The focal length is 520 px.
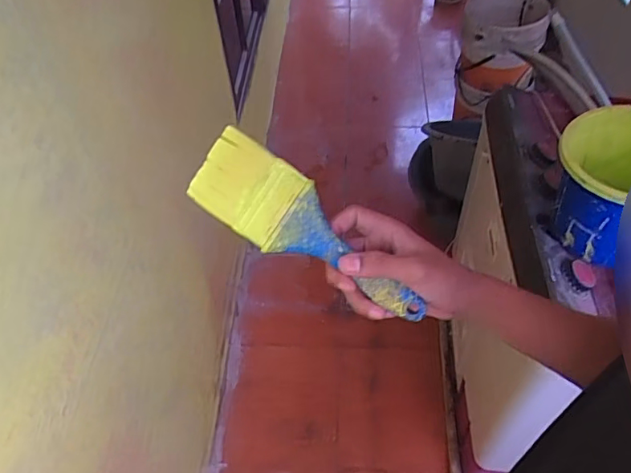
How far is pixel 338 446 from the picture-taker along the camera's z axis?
166.6 centimetres

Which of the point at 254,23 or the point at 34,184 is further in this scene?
the point at 254,23

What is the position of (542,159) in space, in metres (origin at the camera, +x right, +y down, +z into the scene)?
(0.476, -0.163, 1.101)

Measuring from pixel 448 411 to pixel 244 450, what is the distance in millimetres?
655

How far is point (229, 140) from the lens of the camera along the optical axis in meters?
0.440

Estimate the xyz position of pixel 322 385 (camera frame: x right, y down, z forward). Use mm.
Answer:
(23, 511, 1799)

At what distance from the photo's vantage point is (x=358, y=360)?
1.821 metres

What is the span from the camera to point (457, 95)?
2087 mm

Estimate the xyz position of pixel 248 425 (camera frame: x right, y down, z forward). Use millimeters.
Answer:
(-221, 622, 1726)

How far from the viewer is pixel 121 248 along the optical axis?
1.076 m

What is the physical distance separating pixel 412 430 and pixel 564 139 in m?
1.129

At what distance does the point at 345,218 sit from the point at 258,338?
1499 millimetres

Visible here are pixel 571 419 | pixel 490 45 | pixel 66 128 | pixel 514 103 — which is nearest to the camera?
pixel 571 419

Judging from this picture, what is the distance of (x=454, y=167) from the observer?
1.744m

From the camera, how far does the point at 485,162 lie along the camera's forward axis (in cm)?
124.4

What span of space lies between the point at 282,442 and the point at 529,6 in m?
1.867

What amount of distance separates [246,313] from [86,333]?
3.442 ft

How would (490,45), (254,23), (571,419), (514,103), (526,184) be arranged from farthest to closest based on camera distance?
(254,23) → (490,45) → (514,103) → (526,184) → (571,419)

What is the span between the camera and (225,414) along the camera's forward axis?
174.0cm

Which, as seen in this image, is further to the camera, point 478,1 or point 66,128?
point 478,1

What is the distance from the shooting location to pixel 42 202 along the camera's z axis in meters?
0.733

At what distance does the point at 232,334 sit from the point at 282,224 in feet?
4.953

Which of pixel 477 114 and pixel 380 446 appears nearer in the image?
pixel 380 446
